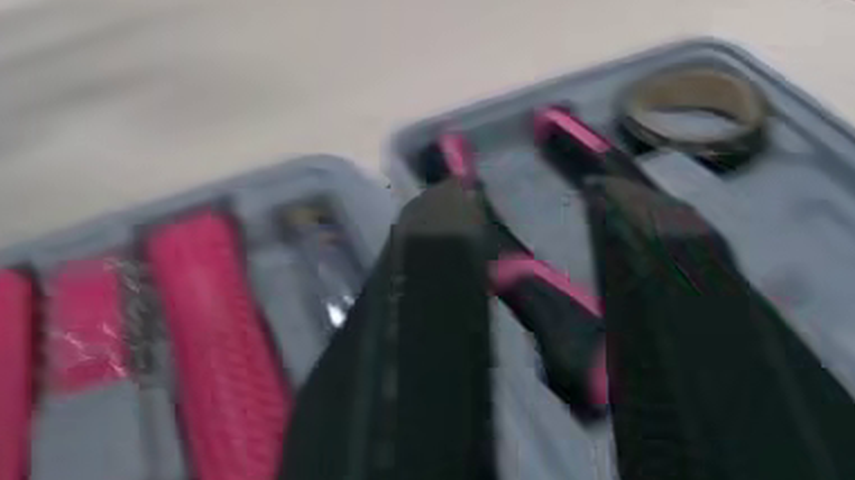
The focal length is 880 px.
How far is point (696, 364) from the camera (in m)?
0.07
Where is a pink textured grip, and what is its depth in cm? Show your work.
Position in the image: (234, 402)
Edges: (181, 406), (286, 385)
Apparent size = √((286 − 181)² + (406 − 385)²) = 107 px
Actual size ≈ 2.3 cm
Distance = focal length × actual size / apparent size = 880 × 2.3 / 107 = 18.9 cm
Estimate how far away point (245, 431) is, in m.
0.18
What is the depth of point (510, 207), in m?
0.24
